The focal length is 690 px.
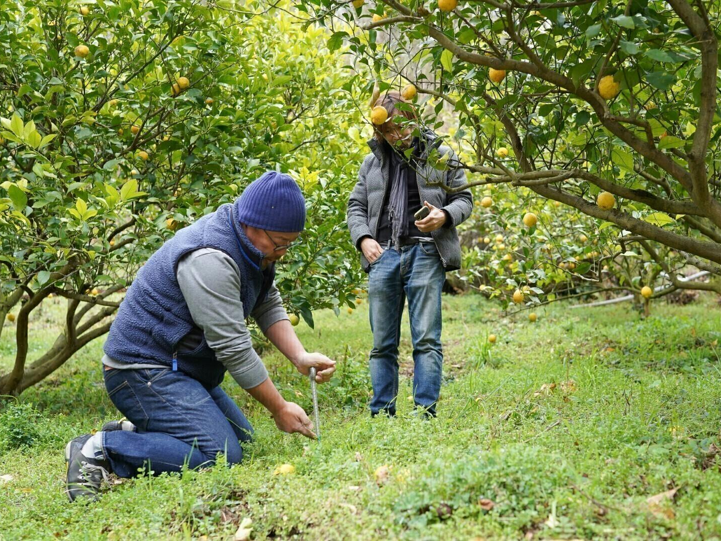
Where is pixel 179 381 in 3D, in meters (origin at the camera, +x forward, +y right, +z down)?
(2.89, -0.75, 0.46)

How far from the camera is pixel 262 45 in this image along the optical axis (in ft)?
16.9

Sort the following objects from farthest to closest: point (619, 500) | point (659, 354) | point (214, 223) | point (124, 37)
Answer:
1. point (659, 354)
2. point (124, 37)
3. point (214, 223)
4. point (619, 500)

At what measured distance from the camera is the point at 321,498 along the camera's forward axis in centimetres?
220

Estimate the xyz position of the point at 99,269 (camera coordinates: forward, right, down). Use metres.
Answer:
(4.02, -1.50, -0.01)

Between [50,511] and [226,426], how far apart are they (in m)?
0.72

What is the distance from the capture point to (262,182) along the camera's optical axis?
109 inches

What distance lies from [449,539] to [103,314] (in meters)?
3.61

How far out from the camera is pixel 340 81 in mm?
4996

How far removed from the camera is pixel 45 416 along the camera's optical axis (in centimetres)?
423

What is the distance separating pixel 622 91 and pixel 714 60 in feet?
1.64

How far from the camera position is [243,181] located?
396 centimetres

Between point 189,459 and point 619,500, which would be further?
point 189,459

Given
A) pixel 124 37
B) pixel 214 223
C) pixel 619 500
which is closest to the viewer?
pixel 619 500

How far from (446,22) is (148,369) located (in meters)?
1.81

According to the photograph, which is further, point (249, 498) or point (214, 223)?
point (214, 223)

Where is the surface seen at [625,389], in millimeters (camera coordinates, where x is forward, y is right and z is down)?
(3674, 1422, 639)

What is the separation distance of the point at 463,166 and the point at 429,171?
71 cm

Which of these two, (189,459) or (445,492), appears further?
(189,459)

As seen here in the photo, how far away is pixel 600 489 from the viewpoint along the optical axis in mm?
2009

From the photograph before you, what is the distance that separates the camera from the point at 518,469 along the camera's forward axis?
2.06 meters

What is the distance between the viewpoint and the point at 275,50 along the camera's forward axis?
17.6ft

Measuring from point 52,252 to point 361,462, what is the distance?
76.5 inches
